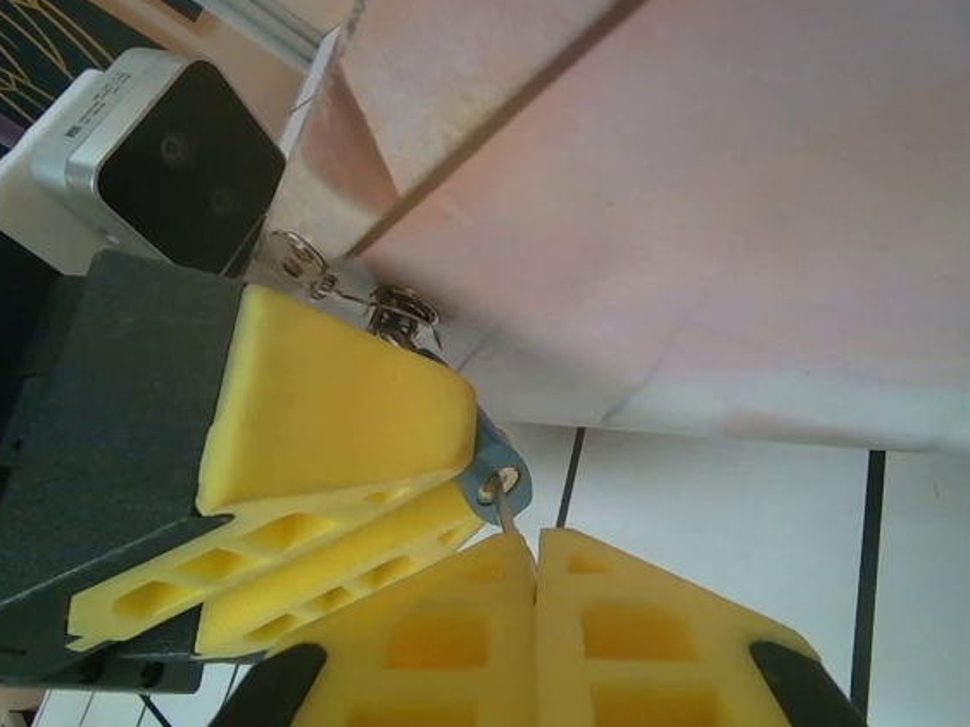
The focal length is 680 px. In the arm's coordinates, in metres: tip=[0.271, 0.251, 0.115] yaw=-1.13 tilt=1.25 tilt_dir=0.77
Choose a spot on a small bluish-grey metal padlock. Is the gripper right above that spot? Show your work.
Small bluish-grey metal padlock: at (485, 475)
Spot straight below the gripper: (860, 668)
Error right in the picture ≈ -0.013 m
Error up in the picture ≈ 0.019 m
Picture right, in the arm's axes = (cos(yaw), sin(yaw)) = (cos(-1.13), sin(-1.13)) = (0.427, -0.904)
Picture up, in the arm's axes = (-sin(yaw), cos(yaw)) = (0.904, 0.427)
Move = error right × picture right + error up × picture up = -0.013 × (0.427, -0.904) + 0.019 × (0.904, 0.427) = (0.012, 0.020) m
Goal = tip + move = (0.271, 0.251) + (0.012, 0.020) = (0.283, 0.271) m
Length of the move = √(0.012² + 0.020²) = 0.023 m
Lined up (within 0.02 m)? 0.023 ≥ 0.02, so no
